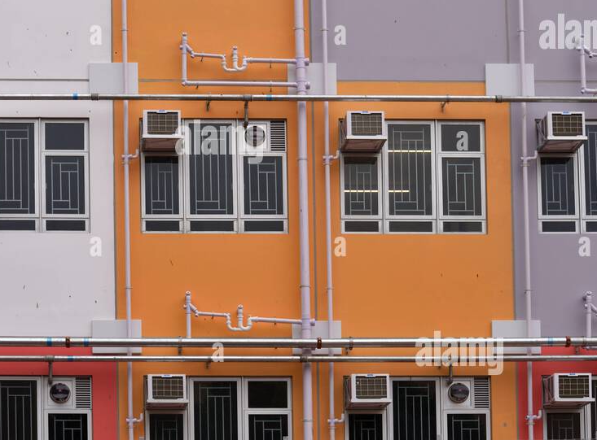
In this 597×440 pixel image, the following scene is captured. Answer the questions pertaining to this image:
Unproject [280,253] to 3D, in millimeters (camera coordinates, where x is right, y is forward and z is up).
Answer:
(-242, 23796, -450)

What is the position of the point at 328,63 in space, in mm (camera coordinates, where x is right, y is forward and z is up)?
(412, 24047, 2135)

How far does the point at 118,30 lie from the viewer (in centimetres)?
2388

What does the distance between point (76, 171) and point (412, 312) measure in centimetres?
492

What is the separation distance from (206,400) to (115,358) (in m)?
1.38

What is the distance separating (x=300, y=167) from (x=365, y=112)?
115 cm

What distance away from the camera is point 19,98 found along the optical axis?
2350 centimetres

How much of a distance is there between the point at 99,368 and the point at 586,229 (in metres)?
6.87

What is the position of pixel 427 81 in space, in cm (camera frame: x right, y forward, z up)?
(176, 2424, 190)

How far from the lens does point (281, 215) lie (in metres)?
23.9

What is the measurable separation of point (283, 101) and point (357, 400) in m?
4.19

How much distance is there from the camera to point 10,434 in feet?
76.0

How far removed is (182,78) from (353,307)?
12.7 feet

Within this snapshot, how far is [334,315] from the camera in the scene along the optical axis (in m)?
23.7

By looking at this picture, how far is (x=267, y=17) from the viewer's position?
79.2 feet

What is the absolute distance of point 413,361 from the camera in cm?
2360

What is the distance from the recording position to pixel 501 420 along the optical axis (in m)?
23.8

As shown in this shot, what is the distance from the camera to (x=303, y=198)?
78.2 feet
